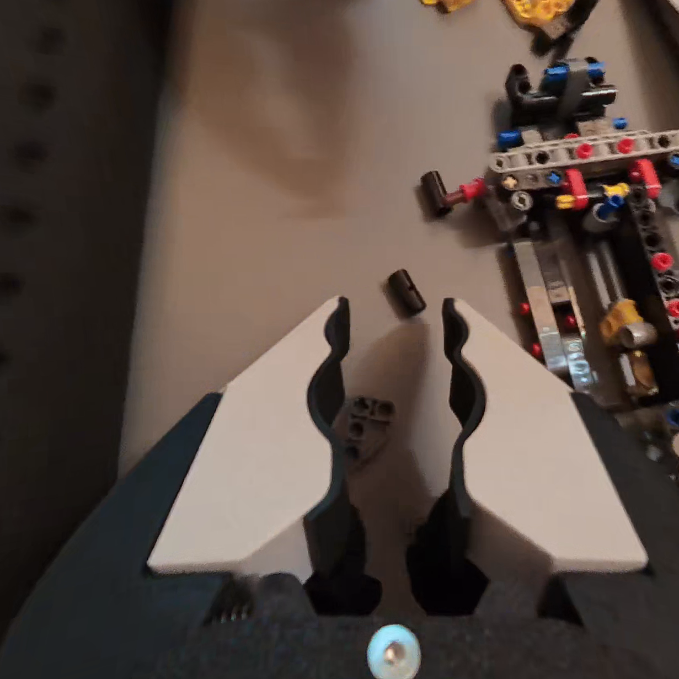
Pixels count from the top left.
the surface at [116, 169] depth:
15.9 cm
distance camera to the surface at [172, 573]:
6.5 cm
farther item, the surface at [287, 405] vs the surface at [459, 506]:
the surface at [287, 405]
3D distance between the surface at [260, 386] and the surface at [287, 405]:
1.0 cm
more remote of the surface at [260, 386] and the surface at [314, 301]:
the surface at [314, 301]
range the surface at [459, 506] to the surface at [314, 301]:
10.7 cm
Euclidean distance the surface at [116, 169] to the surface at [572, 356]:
16.8 cm
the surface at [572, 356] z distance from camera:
15.0 cm
